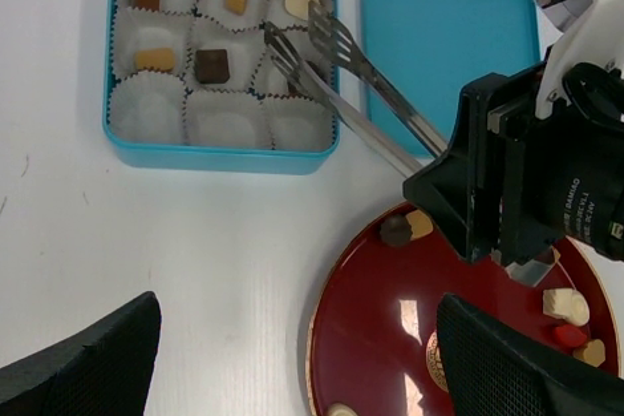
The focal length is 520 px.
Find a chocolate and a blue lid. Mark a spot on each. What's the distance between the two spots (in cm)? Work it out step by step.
Chocolate: pixel (213, 65), depth ≈ 44.5 cm
Blue lid: pixel (448, 33), depth ≈ 51.7 cm
Difference across the image ≈ 22.8 cm
Depth difference = 51.7 - 44.5 = 7.2 cm
Straight-line distance = √(difference across the image² + depth difference²) = √(22.8² + 7.2²) = 23.9 cm
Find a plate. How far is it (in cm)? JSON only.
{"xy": [394, 344], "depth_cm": 46.4}
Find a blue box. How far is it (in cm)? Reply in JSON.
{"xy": [223, 160], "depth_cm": 41.8}
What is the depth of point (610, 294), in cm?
52.0
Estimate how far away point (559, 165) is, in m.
0.230
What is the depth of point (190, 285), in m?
0.438
